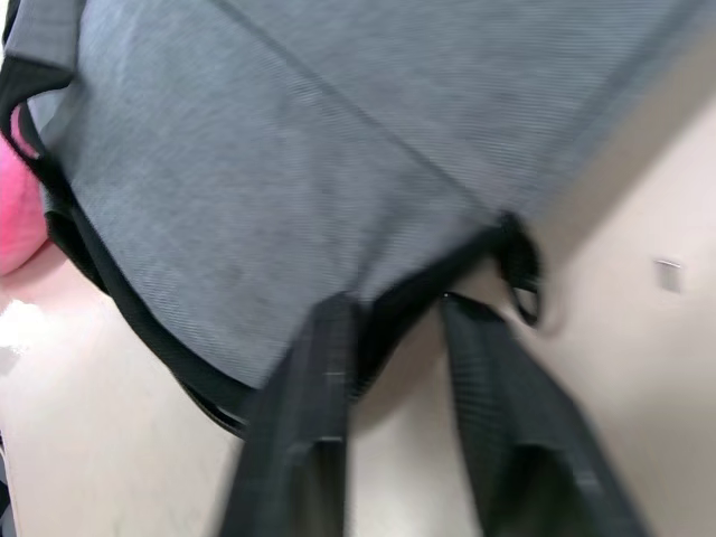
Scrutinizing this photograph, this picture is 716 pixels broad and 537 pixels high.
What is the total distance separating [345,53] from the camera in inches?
4.22

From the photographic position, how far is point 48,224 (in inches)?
5.83

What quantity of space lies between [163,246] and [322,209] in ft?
0.184

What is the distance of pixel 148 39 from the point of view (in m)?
0.141

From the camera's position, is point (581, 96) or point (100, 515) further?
point (100, 515)

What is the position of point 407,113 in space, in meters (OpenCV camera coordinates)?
(0.012, -0.035, 0.101)

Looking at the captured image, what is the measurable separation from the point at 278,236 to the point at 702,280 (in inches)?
3.66

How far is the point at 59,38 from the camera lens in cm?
16.1

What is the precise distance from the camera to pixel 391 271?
98mm

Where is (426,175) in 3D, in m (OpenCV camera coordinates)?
(0.016, -0.021, 0.099)

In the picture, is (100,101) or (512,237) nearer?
(512,237)

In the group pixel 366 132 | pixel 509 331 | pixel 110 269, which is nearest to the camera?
pixel 509 331

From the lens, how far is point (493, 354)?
7.4cm

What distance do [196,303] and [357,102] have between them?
0.070 m

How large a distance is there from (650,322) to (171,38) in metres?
0.151

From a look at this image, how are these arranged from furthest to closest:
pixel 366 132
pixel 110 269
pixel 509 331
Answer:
pixel 110 269 > pixel 366 132 > pixel 509 331

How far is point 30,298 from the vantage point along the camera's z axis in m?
0.221

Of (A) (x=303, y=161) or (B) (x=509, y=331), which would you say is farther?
(A) (x=303, y=161)

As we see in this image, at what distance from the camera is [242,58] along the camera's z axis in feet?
0.396

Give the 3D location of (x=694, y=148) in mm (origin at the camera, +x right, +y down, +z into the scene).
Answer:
(71, -25, 91)

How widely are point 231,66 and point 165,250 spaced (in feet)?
0.186

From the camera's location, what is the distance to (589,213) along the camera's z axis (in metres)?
0.094
